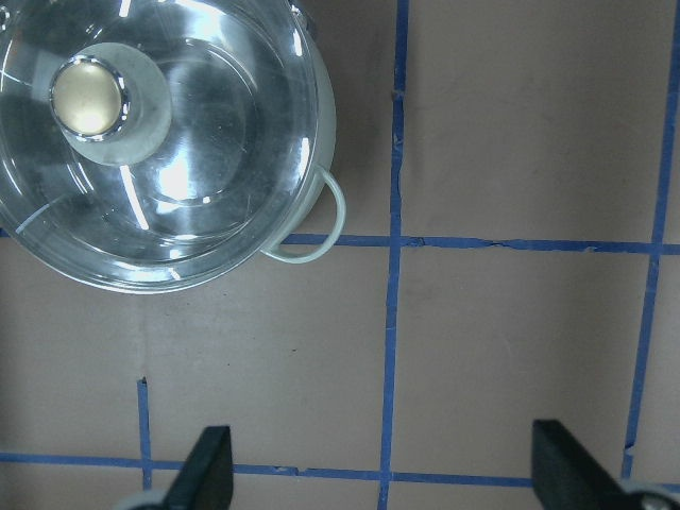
does the tool need to go right to center on the lid No
How much distance separates the camera from the lid? Answer in centimetres. A rough figure will do. 28 centimeters
Along the gripper frame's vertical axis, how far is the lid from where the gripper points? Answer in centimetres. A rough figure will do. 12 centimeters up
